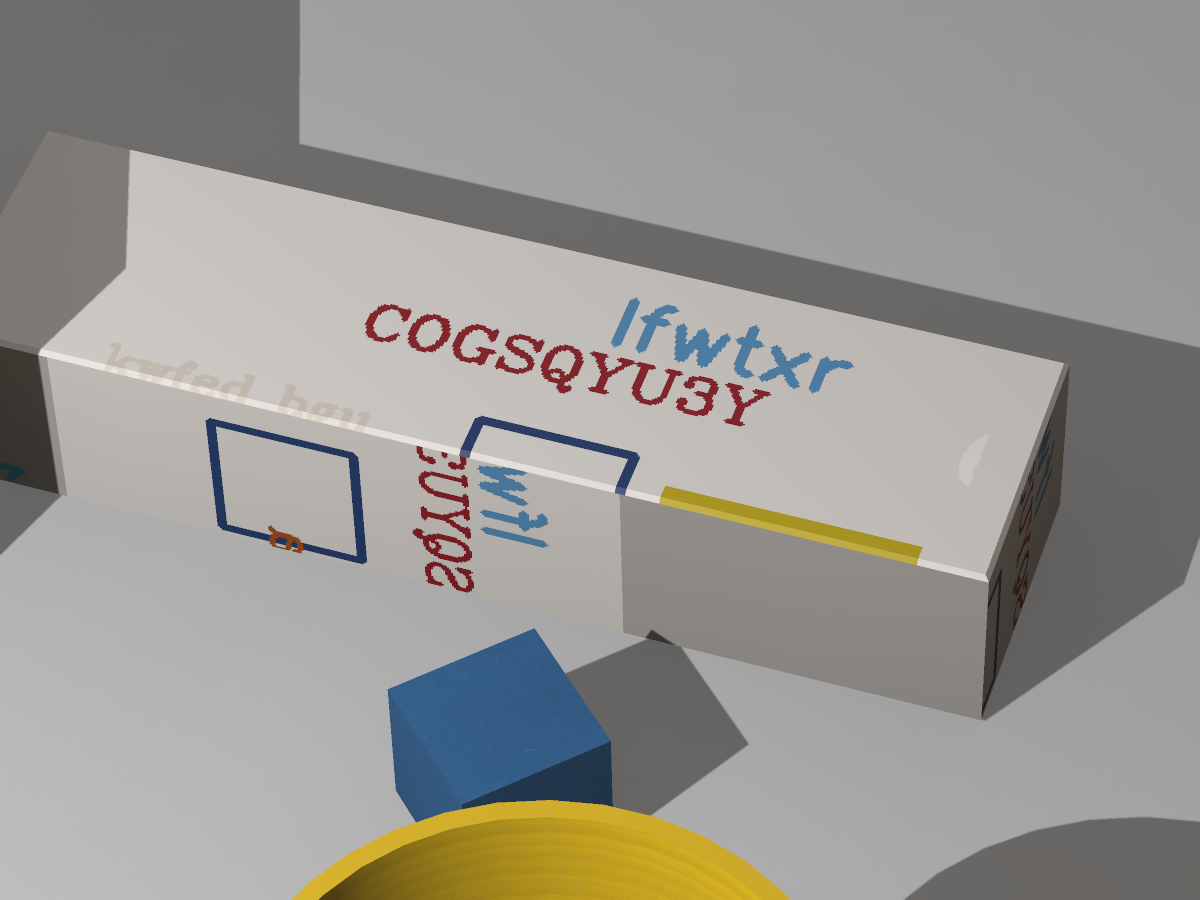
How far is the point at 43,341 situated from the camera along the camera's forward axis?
86.5 centimetres

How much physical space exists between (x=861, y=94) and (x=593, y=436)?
0.131m

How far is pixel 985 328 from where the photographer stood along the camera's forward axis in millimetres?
912

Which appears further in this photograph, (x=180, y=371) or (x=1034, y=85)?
(x=1034, y=85)

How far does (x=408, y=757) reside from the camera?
831mm

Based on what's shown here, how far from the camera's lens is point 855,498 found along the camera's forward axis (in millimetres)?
838

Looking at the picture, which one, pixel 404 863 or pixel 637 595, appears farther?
pixel 637 595

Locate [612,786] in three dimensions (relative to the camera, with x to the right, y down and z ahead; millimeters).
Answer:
(2, 55, 847)

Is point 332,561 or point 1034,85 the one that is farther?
point 1034,85

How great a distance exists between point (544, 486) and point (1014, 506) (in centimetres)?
7.7

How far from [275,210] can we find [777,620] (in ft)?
0.373

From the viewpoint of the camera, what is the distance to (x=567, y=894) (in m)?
0.731

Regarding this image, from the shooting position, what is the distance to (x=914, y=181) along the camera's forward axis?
93.7cm

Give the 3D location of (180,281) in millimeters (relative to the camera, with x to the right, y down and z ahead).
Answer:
(-71, -28, 873)

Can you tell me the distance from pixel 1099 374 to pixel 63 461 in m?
0.180

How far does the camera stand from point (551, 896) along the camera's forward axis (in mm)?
731

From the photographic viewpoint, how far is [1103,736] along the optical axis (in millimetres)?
852
